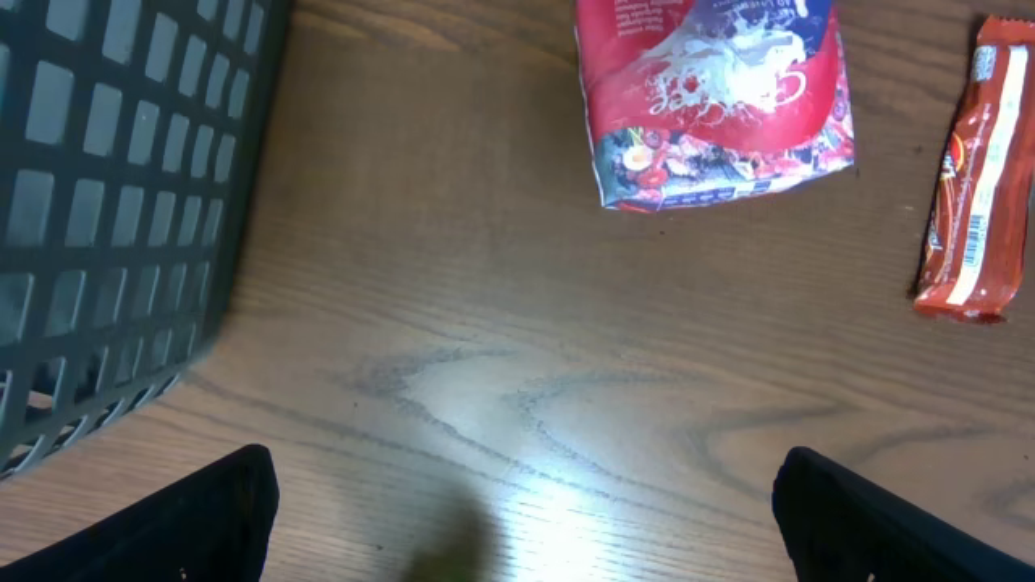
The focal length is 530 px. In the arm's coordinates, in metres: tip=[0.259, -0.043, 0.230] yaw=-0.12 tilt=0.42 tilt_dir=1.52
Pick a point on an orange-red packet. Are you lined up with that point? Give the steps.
Orange-red packet: pixel (967, 285)
Where the gripper would land: (531, 331)
Error right in the picture ≈ 0.262 m
Error up in the picture ≈ 0.034 m
Picture right, in the arm's axes = (cos(yaw), sin(yaw)) = (cos(-0.12), sin(-0.12)) = (0.993, -0.120)
Picture up, in the arm's axes = (-sin(yaw), cos(yaw)) = (0.120, 0.993)
Move = error right * picture right + error up * picture up = 0.262 * (0.993, -0.120) + 0.034 * (0.120, 0.993) = (0.264, 0.002) m
Goal = tip + move = (0.259, -0.043) + (0.264, 0.002) = (0.523, -0.041) m
Length of the move = sqrt(0.264^2 + 0.002^2) = 0.264 m
Lined up (within 0.02 m)? 0.264 >= 0.02, so no
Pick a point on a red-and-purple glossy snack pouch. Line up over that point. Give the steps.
Red-and-purple glossy snack pouch: pixel (717, 80)
Where the gripper would land: (531, 331)
Error right in the picture ≈ 0.092 m
Error up in the picture ≈ 0.135 m
Picture right, in the arm's axes = (cos(yaw), sin(yaw)) = (cos(-0.12), sin(-0.12)) = (0.993, -0.120)
Picture up, in the arm's axes = (-sin(yaw), cos(yaw)) = (0.120, 0.993)
Move = error right * picture right + error up * picture up = 0.092 * (0.993, -0.120) + 0.135 * (0.120, 0.993) = (0.108, 0.123) m
Goal = tip + move = (0.259, -0.043) + (0.108, 0.123) = (0.367, 0.080) m
Length of the move = sqrt(0.108^2 + 0.123^2) = 0.164 m
Lined up already (within 0.02 m)? 0.164 >= 0.02, so no
